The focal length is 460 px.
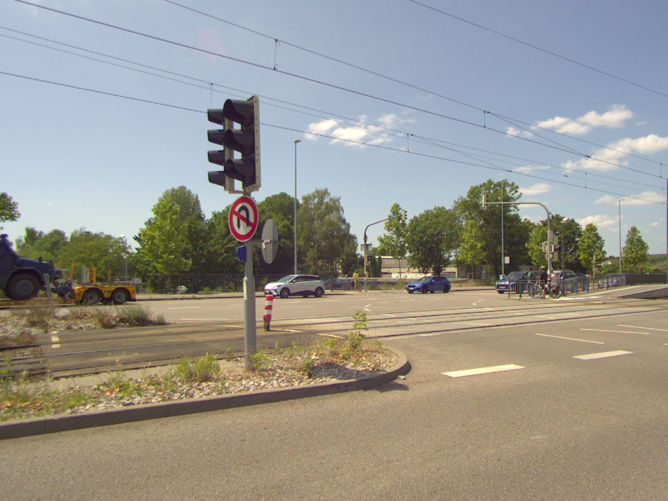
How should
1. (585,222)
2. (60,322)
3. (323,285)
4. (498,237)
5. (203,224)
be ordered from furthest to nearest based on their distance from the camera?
(498,237), (585,222), (203,224), (323,285), (60,322)

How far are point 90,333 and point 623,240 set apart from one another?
84.7 meters

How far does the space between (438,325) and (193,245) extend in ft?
173

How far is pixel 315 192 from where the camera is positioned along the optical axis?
7326 cm

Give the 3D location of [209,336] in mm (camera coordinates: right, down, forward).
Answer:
(-2465, 1632, 9031)

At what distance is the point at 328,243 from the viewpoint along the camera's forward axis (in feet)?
226

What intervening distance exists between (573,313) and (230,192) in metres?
12.7

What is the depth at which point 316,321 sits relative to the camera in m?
11.9

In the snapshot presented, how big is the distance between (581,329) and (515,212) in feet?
245

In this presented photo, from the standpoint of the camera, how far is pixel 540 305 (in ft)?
57.7

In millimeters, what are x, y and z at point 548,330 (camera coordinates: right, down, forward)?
(4749, 1718, 10325)

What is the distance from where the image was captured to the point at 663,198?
129ft

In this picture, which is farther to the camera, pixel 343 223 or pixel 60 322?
pixel 343 223

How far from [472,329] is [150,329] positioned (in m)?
7.23

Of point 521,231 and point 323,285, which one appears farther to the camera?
point 521,231

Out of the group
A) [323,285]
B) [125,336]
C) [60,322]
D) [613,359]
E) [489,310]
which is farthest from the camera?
[323,285]

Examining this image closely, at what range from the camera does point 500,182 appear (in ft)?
248

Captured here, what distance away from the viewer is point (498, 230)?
7543 centimetres

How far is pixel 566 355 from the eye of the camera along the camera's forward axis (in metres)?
7.54

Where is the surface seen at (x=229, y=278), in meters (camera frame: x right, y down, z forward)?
(-13.74, 3.50, 59.87)

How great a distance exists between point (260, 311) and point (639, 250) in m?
81.2

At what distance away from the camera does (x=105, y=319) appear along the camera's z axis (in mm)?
11392

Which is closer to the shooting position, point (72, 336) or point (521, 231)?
point (72, 336)
